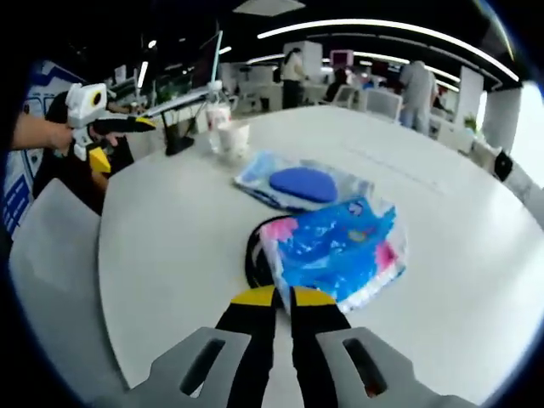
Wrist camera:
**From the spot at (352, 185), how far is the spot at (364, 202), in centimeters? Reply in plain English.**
Straight-line distance, the spot at (352, 185) to the spot at (364, 202): 7 cm.

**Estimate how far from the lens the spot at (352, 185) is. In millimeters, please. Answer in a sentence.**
The depth of the spot at (352, 185) is 265 mm.

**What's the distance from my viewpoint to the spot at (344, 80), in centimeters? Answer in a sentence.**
The range from the camera to the spot at (344, 80) is 213 cm.

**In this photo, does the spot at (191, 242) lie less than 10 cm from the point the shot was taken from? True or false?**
false

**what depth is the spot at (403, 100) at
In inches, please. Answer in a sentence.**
The spot at (403, 100) has a depth from the camera of 62 in.

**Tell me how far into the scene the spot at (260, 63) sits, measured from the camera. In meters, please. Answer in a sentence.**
Looking through the camera, the spot at (260, 63) is about 4.06 m away.

